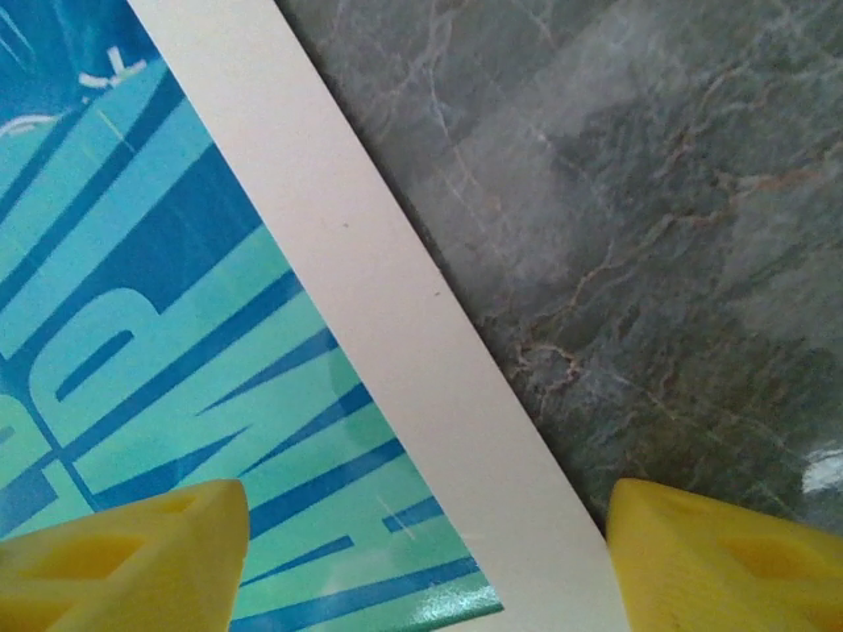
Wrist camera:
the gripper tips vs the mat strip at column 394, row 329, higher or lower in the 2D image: lower
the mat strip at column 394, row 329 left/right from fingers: 0.6 centimeters left
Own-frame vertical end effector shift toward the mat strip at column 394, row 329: up
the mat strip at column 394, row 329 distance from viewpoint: 9.7 centimeters
